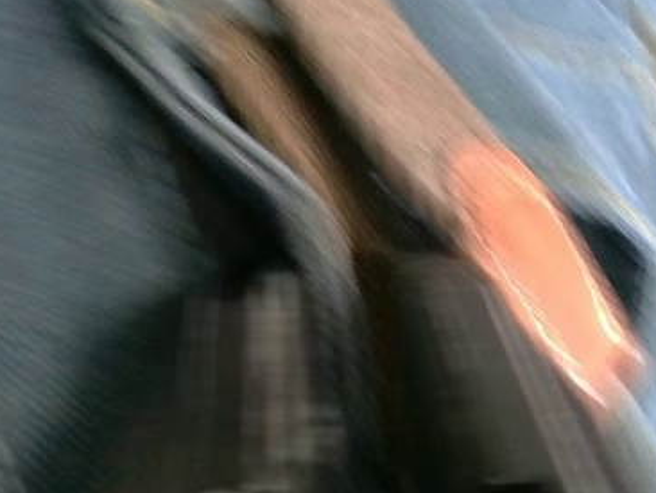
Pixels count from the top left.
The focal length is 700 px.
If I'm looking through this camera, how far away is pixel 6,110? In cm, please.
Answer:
about 8.5 cm
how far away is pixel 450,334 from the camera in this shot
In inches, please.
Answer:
about 2.8 in
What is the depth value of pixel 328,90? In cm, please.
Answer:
about 9.8 cm
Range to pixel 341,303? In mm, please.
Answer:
about 84 mm
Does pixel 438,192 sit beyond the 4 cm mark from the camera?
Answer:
yes
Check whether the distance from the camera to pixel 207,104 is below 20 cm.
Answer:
yes
